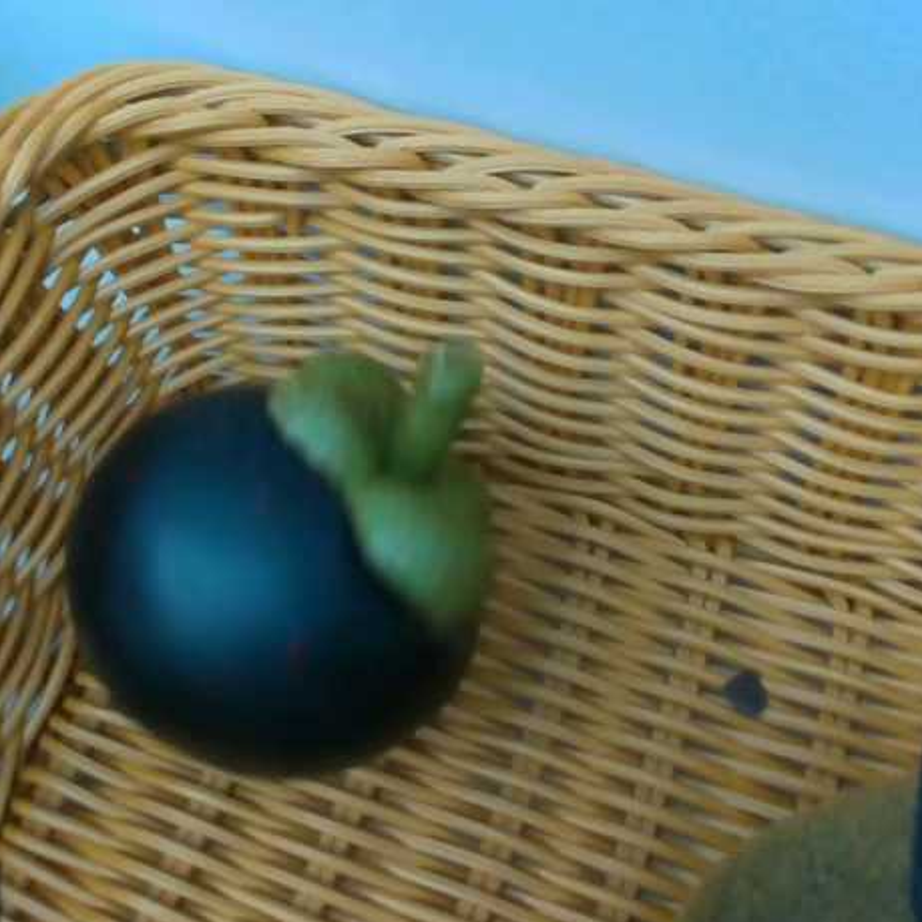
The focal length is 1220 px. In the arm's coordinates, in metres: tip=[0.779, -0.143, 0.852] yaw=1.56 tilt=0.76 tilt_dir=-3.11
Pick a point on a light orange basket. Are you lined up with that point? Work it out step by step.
Light orange basket: pixel (479, 161)
Spot straight below the gripper: (438, 854)
Offset right in the image ~ 0.007 m
Offset up in the image ~ 0.097 m
Image right, in the arm's axes = (cos(yaw), sin(yaw)) = (cos(1.56), sin(1.56)) = (0.011, 1.000)
Image up, in the arm's axes = (-sin(yaw), cos(yaw)) = (-1.000, 0.011)
Move = offset right * image right + offset up * image up = 0.007 * (0.011, 1.000) + 0.097 * (-1.000, 0.011) = (-0.097, 0.008) m
New position = tip + move = (0.779, -0.143) + (-0.097, 0.008) = (0.682, -0.135) m
Distance to move = sqrt((-0.097)**2 + 0.008**2) = 0.097 m
Lined up (within 0.02 m)? 0.097 >= 0.02, so no
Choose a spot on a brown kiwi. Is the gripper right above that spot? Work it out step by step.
Brown kiwi: pixel (800, 892)
Spot straight below the gripper: (438, 854)
Offset right in the image ~ 0.045 m
Offset up in the image ~ -0.008 m
Image right, in the arm's axes = (cos(yaw), sin(yaw)) = (cos(1.56), sin(1.56)) = (0.011, 1.000)
Image up, in the arm's axes = (-sin(yaw), cos(yaw)) = (-1.000, 0.011)
Move = offset right * image right + offset up * image up = 0.045 * (0.011, 1.000) + (-0.008) * (-1.000, 0.011) = (0.008, 0.045) m
New position = tip + move = (0.779, -0.143) + (0.008, 0.045) = (0.787, -0.098) m
Distance to move = sqrt(0.008**2 + 0.045**2) = 0.046 m
Lined up (within 0.02 m)? 0.046 >= 0.02, so no
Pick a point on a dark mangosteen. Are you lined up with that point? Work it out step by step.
Dark mangosteen: pixel (256, 583)
Spot straight below the gripper: (438, 854)
Offset right in the image ~ -0.024 m
Offset up in the image ~ 0.033 m
Image right, in the arm's axes = (cos(yaw), sin(yaw)) = (cos(1.56), sin(1.56)) = (0.011, 1.000)
Image up, in the arm's axes = (-sin(yaw), cos(yaw)) = (-1.000, 0.011)
Move = offset right * image right + offset up * image up = -0.024 * (0.011, 1.000) + 0.033 * (-1.000, 0.011) = (-0.033, -0.024) m
New position = tip + move = (0.779, -0.143) + (-0.033, -0.024) = (0.746, -0.167) m
Distance to move = sqrt((-0.033)**2 + (-0.024)**2) = 0.041 m
Lined up (within 0.02 m)? 0.041 >= 0.02, so no
